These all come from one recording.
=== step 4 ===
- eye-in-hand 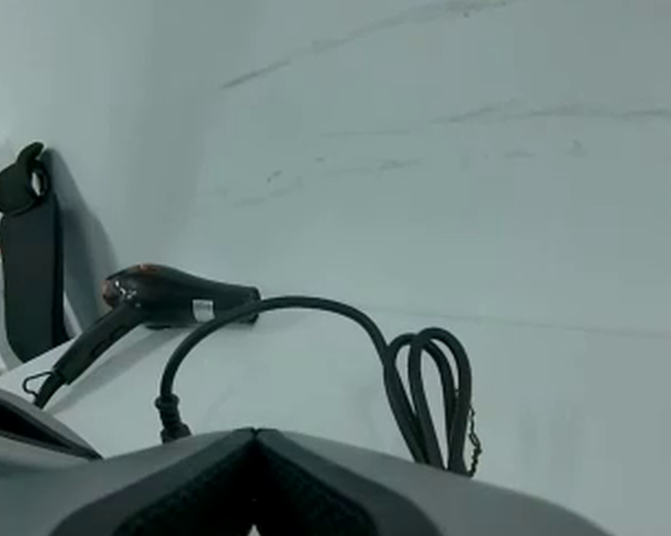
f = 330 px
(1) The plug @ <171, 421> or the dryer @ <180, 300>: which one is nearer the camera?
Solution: plug
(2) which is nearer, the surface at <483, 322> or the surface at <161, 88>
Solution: surface at <483, 322>
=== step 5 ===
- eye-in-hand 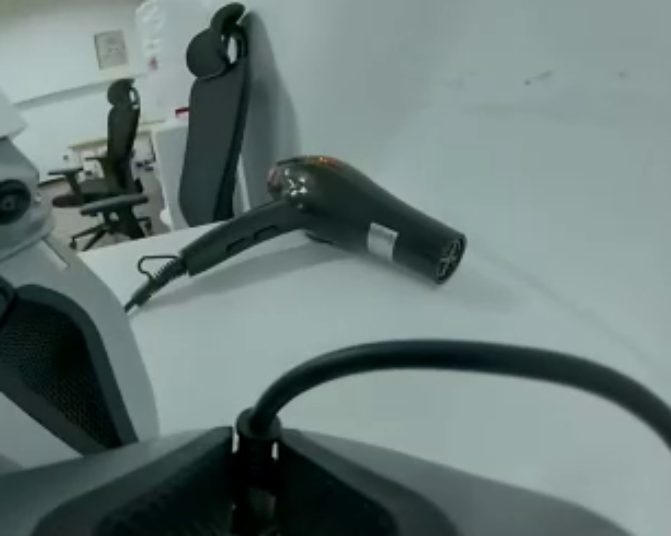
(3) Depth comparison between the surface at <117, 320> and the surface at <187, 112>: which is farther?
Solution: surface at <187, 112>
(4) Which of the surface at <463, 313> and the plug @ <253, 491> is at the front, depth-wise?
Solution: plug @ <253, 491>
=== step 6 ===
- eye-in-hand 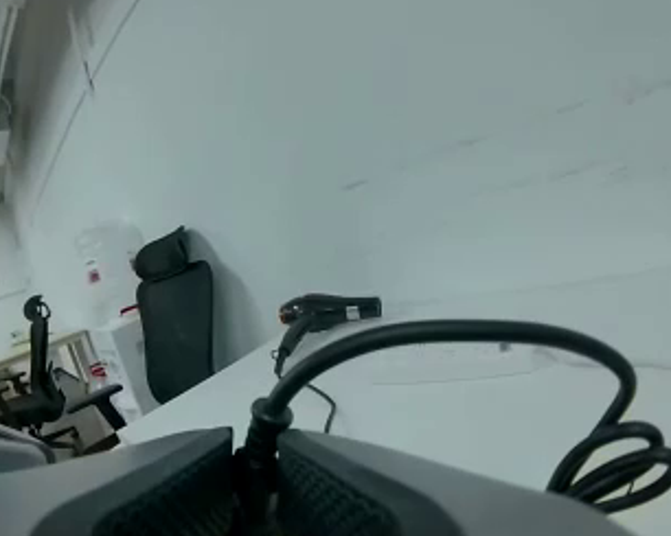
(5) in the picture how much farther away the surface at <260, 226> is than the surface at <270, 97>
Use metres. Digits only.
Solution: 0.140
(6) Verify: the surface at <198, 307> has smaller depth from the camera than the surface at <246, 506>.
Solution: Nope
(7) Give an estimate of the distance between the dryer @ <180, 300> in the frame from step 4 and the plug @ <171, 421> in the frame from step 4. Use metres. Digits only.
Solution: 0.246
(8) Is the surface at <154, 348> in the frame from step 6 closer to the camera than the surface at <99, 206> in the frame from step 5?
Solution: Nope
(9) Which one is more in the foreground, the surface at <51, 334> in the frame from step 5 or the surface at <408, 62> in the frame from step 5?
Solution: surface at <51, 334> in the frame from step 5
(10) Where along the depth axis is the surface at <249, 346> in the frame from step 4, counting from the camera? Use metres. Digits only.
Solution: 0.347
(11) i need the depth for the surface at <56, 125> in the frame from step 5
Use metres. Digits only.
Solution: 3.193
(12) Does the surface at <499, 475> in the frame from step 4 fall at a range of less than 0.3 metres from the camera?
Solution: Yep
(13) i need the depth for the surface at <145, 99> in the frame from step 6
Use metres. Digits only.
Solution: 1.127
